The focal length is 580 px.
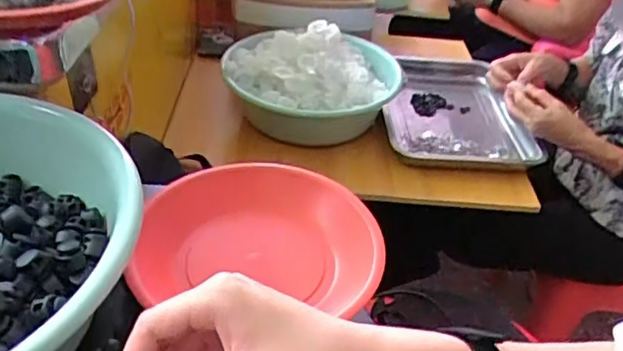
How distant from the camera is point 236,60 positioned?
1.034 m

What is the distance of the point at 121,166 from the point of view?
0.407m

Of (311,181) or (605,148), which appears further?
(605,148)

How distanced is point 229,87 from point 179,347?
676 mm

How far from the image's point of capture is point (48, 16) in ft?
1.430

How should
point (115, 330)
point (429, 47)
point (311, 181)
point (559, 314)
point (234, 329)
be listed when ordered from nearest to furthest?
point (234, 329) < point (115, 330) < point (311, 181) < point (559, 314) < point (429, 47)

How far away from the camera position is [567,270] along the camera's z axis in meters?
1.159

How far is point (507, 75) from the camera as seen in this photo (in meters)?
1.086

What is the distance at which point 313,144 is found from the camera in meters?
0.990

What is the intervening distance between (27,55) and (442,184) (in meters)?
0.649

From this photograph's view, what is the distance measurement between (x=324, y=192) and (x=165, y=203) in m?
0.140

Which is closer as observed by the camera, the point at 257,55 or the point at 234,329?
the point at 234,329

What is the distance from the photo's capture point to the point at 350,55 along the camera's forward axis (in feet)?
3.539

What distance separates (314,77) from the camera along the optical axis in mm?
973

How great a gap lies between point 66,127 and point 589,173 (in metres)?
1.003

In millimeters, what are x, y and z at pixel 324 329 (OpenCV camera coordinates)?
(6, 75, 286)

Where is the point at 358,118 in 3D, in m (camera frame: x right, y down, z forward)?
(0.077, -0.095, 0.964)

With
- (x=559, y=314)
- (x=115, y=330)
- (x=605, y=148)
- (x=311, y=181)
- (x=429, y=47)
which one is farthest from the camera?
(x=429, y=47)

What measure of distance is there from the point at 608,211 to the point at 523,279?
45.5 centimetres

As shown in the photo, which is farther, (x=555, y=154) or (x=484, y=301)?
(x=484, y=301)

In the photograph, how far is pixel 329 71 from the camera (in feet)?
3.316

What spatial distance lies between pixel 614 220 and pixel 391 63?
0.515 m

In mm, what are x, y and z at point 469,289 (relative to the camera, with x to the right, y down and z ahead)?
(399, 289, 1474)
